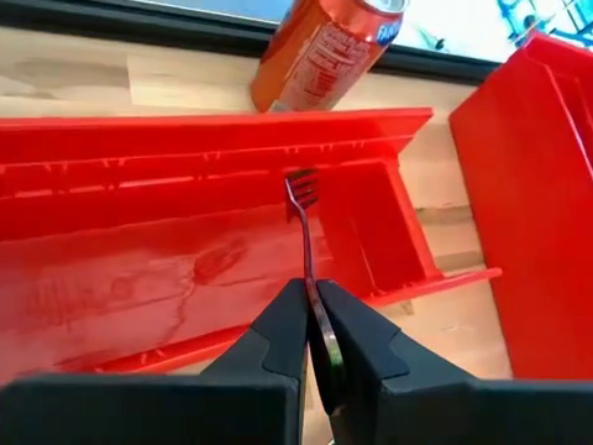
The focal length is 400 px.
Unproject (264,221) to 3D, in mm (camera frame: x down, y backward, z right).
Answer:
(0, -287, -23)

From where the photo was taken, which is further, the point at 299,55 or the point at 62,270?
the point at 299,55

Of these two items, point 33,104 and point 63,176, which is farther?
point 33,104

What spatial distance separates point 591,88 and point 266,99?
0.309 metres

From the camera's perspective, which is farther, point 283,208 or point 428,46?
point 428,46

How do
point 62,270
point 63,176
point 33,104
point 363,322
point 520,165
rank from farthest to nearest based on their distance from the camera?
point 520,165 → point 33,104 → point 62,270 → point 63,176 → point 363,322

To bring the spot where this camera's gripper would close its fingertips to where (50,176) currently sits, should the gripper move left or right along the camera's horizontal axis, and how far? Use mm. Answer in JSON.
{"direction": "left", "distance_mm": 114}

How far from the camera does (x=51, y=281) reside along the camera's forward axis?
21.4cm

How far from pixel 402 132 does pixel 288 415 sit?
0.251 metres

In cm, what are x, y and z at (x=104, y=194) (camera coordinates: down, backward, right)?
(-1.5, -20.3, -10.2)

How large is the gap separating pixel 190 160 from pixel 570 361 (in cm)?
30.3

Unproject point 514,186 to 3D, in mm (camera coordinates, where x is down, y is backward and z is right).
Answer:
(-31, -351, 183)

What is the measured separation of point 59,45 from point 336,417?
0.989 feet

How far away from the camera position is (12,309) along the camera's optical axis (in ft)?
0.661

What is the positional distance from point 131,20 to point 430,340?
32.7 centimetres

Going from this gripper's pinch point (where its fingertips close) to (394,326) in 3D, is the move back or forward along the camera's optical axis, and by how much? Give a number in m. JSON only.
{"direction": "back", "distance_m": 0.035}

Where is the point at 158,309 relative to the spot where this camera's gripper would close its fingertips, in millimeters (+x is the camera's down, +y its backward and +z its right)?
(33, -125, -84)

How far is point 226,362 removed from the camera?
0.198ft

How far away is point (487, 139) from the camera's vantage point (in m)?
0.379

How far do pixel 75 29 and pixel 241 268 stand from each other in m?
0.206

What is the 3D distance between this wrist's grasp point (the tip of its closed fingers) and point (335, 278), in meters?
0.191

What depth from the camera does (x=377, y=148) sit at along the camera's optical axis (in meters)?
0.275

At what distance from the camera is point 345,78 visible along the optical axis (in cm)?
26.5

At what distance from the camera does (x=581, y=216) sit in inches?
11.93

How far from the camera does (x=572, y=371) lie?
0.302 metres

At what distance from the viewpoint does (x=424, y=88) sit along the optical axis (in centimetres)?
41.6

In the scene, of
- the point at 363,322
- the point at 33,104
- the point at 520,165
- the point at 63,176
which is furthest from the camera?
the point at 520,165
